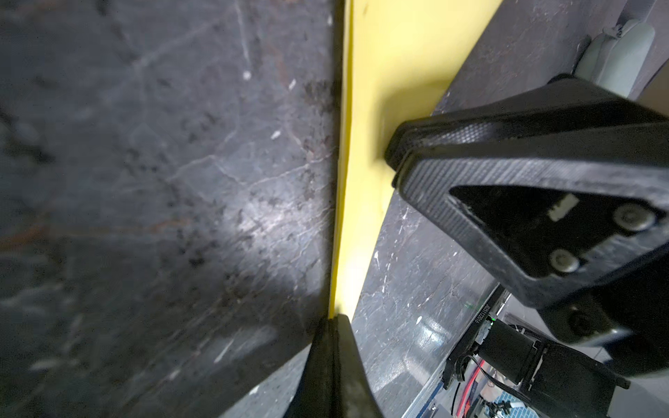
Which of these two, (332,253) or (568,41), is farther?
(568,41)

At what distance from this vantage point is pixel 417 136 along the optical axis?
0.078 m

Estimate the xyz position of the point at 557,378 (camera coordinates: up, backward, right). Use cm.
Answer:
(-20.6, -28.5, 27.2)

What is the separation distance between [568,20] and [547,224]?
201 mm

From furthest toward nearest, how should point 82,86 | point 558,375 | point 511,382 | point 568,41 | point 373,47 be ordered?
point 511,382 → point 558,375 → point 568,41 → point 373,47 → point 82,86

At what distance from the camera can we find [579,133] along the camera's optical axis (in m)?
0.065

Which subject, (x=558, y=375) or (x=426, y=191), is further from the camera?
(x=558, y=375)

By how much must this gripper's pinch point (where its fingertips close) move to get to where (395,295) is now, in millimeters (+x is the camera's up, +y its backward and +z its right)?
(-2, -41, 36)

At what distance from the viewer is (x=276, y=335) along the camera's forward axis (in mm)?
81

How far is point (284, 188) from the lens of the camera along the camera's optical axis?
0.209ft

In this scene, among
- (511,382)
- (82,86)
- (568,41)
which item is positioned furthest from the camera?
(511,382)

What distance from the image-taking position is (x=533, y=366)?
0.306m

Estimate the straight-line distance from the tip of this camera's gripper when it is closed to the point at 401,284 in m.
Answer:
0.059

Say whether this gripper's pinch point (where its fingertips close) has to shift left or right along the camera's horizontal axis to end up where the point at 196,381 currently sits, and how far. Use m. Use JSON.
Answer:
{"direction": "left", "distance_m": 0.038}

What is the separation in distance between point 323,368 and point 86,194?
6.6 cm

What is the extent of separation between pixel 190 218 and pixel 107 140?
0.019 metres

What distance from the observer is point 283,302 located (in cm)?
7.8

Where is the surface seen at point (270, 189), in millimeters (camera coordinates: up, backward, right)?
(2, -61, -17)

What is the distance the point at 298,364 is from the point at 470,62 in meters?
0.142

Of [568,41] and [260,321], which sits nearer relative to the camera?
[260,321]

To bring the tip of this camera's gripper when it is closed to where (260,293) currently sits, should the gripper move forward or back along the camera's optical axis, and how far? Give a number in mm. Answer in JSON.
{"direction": "back", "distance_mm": 24}

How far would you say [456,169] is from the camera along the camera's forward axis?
66mm

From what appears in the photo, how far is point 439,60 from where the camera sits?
8.8 centimetres

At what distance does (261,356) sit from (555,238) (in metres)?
0.108

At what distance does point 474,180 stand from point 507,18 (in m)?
0.102

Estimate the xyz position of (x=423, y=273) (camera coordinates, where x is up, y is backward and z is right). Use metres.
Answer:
(-0.046, -0.153, 0.059)

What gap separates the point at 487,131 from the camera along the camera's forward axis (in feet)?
0.264
